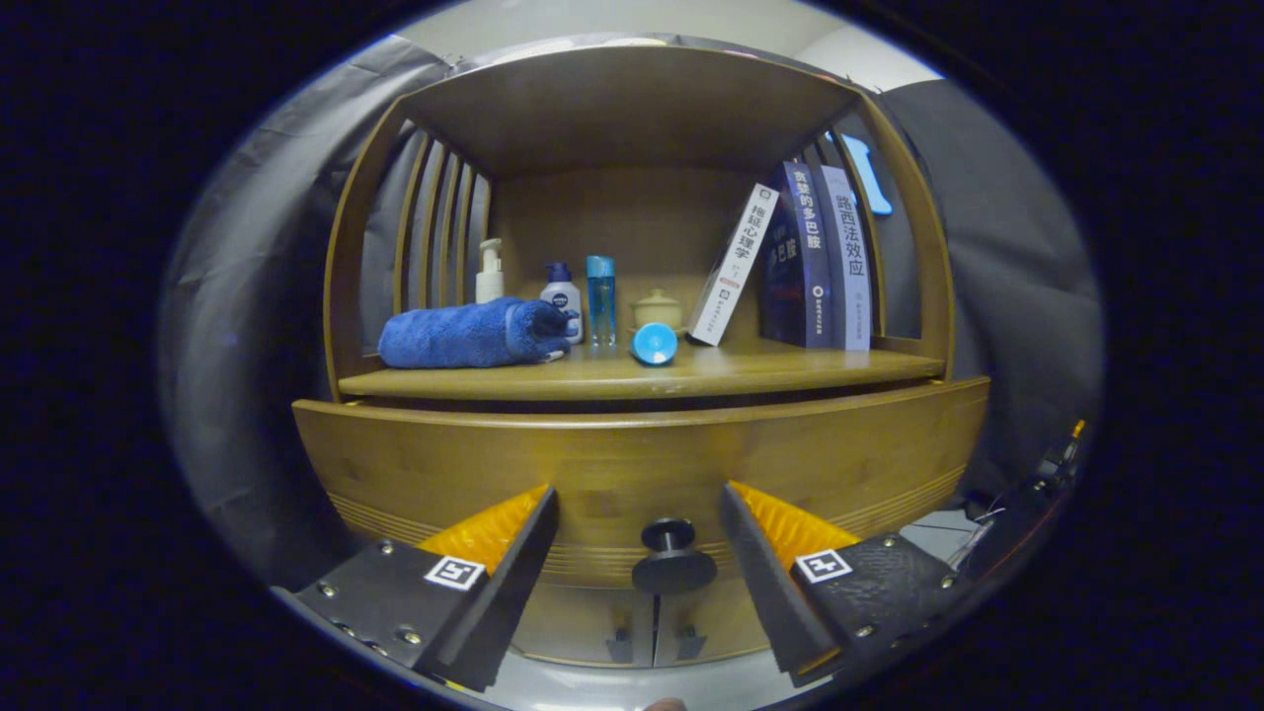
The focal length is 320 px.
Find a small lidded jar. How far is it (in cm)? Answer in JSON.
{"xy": [658, 309], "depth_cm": 42.4}
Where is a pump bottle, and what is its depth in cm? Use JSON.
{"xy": [490, 273], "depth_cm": 41.3}
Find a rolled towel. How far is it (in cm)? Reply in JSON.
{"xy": [472, 334], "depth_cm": 23.5}
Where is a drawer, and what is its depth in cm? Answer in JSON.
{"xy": [632, 459], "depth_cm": 14.6}
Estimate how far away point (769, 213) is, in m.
0.336
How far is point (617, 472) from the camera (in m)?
0.146
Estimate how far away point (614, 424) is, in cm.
14.4
